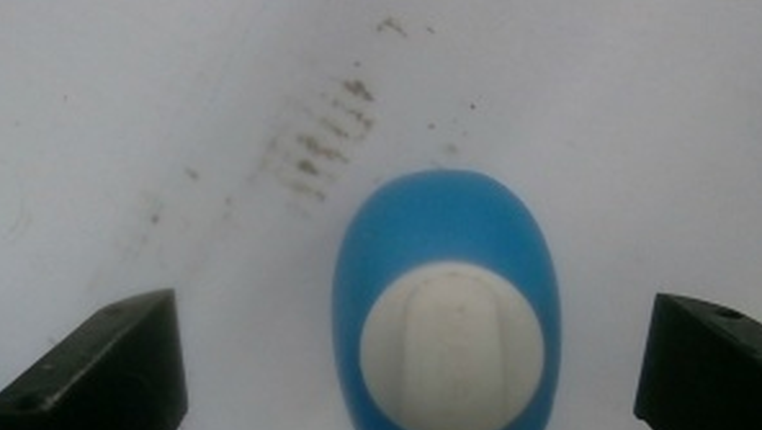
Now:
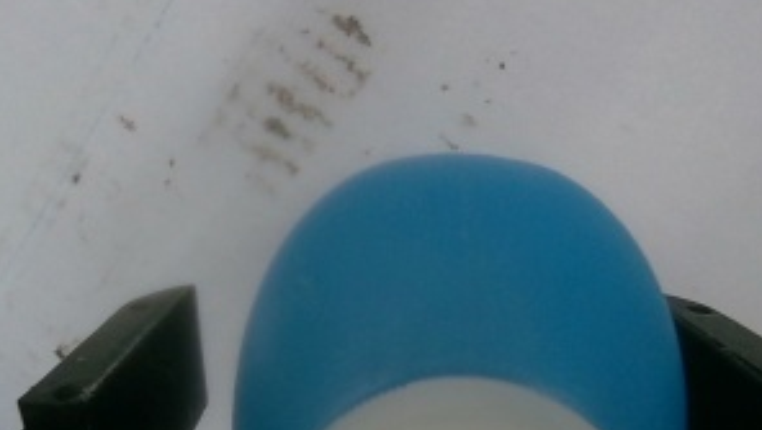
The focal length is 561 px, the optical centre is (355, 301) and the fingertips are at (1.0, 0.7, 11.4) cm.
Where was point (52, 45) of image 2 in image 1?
[133, 121]
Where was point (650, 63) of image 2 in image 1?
[583, 94]
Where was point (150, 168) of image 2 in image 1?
[211, 206]
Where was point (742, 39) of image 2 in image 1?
[650, 72]
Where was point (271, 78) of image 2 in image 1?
[300, 131]
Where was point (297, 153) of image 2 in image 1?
[324, 184]
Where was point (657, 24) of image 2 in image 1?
[585, 66]
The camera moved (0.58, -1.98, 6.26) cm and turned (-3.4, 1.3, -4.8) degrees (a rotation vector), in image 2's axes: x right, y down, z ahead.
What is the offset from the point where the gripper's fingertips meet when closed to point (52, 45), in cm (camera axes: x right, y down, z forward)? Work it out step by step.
Same point in image 1: (133, 121)
Lens distortion: small
With the camera's turn undone = (133, 121) rotated by (3.4, -1.3, 4.8) degrees = (131, 62)
Shift in x = 131 − 52 = 79 px
Pixels from centre = 131 − 355 = -224 px
Depth = (focal length × move right − pixels from centre × move ahead) / shift = (561 × 0.58 − (-224) × 6.26) / 79 = (325.38 − (-1402.24)) / 79 = 1727.62 / 79 = 21.9 cm
Right of the camera ≈ -12.0 cm
Down from the camera ≈ -10.1 cm
Offset = (right, down, depth) − fingertips = (-12.0, -10.1, 21.9) − (1.0, 0.7, 11.4) = (-13.0, -10.8, 10.5) cm
If I closed now, would that point be between the fingertips? no
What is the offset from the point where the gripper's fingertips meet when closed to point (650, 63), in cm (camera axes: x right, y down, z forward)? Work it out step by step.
Same point in image 1: (583, 94)
Lens distortion: small
With the camera's turn undone = (583, 94) rotated by (3.4, -1.3, 4.8) degrees = (591, 77)
Shift in x = 591 − 650 = -59 px
Pixels from centre = 591 − 355 = 236 px
Depth = (focal length × move right − pixels from centre × move ahead) / shift = (561 × 0.58 − 236 × 6.26) / (-59) = (325.38 − 1477.36) / (-59) = -1151.98 / (-59) = 19.5 cm
Right of the camera = (x − centre x) × depth / focal length = (650 − 355) × 19.5 / 561 = 10.3 cm
Down from the camera = (y − centre y) × depth / focal length = (63 − 301) × 19.5 / 561 = -8.3 cm
Offset = (right, down, depth) − fingertips = (10.3, -8.3, 19.5) − (1.0, 0.7, 11.4) = (9.3, -9.0, 8.1) cm
If I closed now, would that point be between the fingertips? no
